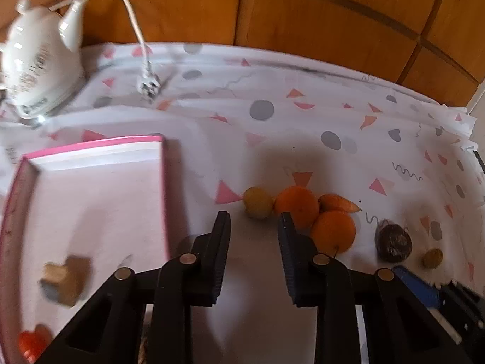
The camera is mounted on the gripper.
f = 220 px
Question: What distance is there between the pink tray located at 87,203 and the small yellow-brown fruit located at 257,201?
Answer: roughly 163 millimetres

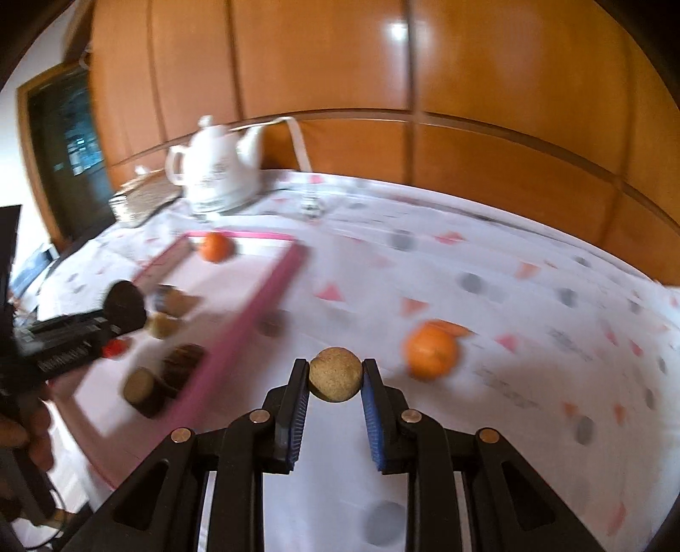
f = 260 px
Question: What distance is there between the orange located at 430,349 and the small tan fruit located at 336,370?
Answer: roughly 97 millimetres

